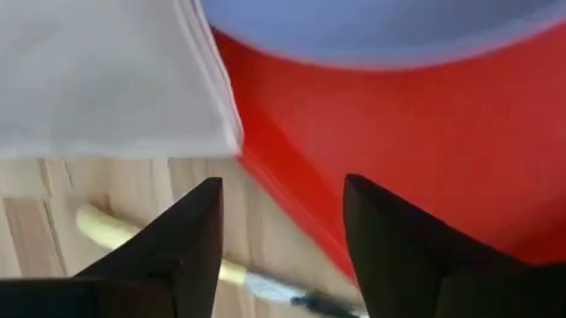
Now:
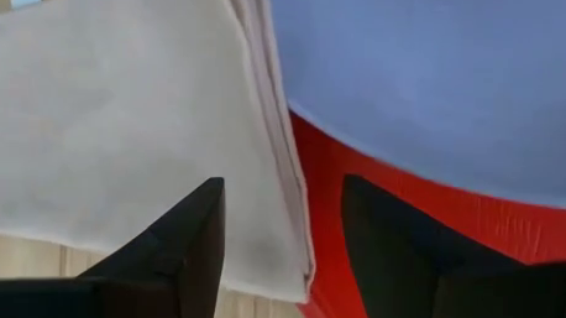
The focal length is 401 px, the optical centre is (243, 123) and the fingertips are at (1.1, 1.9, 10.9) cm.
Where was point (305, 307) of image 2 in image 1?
[242, 160]
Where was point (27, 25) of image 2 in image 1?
out of view
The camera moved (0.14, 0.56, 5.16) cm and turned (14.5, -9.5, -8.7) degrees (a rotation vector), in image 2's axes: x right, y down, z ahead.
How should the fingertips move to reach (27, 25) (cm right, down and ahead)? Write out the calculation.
Same point in image 1: out of view, so can't triangulate
Estimated depth ~ 20.0 cm
Right of the camera ~ -10.9 cm
Down from the camera ~ -5.0 cm
Offset = (right, down, depth) - fingertips = (-10.9, -5.0, 20.0) - (1.1, 1.9, 10.9) = (-12.0, -6.9, 9.1) cm
Between the fingers? no
